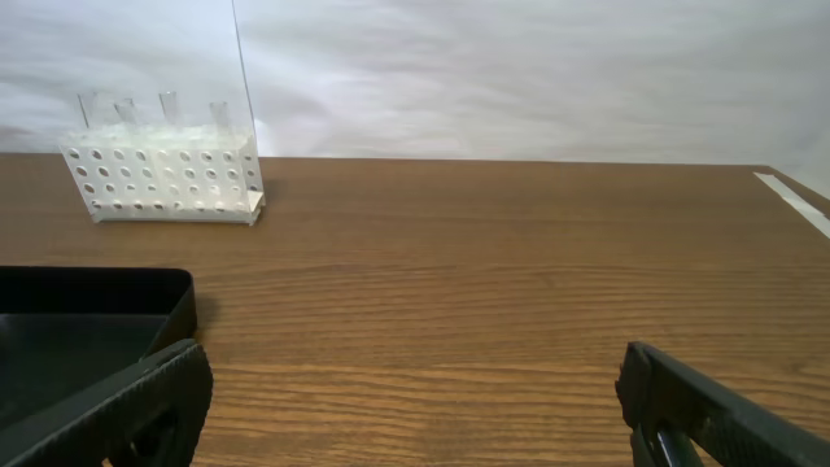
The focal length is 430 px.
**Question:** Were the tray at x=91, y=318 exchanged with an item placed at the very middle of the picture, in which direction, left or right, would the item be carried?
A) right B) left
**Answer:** B

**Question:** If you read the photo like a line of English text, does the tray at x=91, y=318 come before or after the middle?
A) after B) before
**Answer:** B

